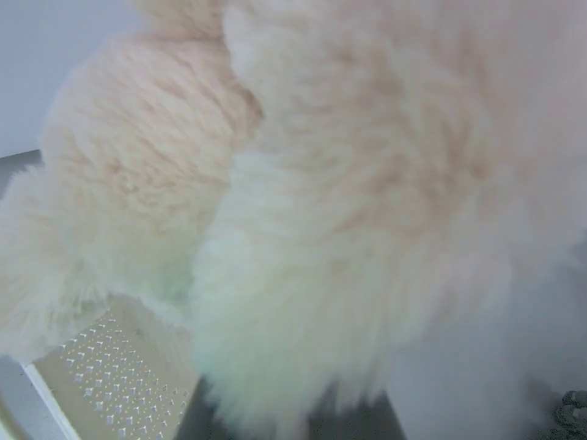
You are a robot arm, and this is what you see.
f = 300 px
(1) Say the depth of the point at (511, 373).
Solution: 41.6 cm.
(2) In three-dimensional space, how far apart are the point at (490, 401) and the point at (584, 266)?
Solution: 28.5 cm.
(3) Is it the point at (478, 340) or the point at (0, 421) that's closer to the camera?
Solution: The point at (0, 421).
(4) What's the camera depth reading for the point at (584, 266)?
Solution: 47.2 cm.
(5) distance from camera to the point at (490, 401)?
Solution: 40.2 cm.
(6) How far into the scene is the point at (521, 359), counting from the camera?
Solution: 42.3 cm.
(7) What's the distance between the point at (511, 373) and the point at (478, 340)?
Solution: 7.2 cm.
